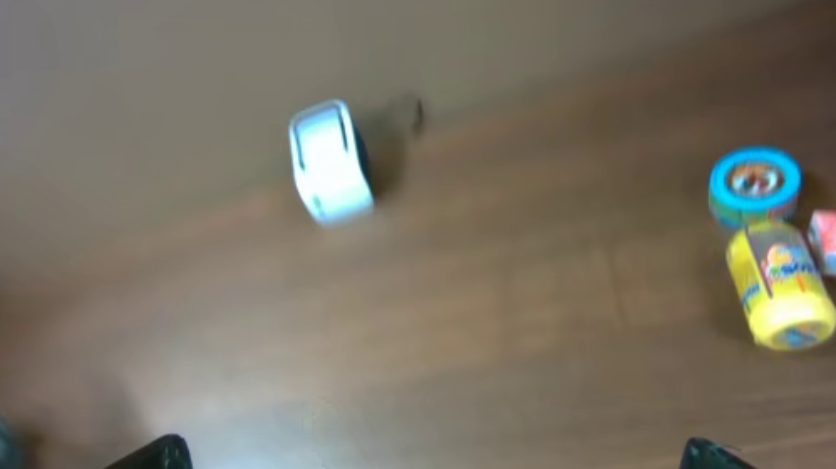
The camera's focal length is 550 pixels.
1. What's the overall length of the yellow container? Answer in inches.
Estimated 4.0 inches.
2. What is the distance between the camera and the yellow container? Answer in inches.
I'd say 15.4 inches.
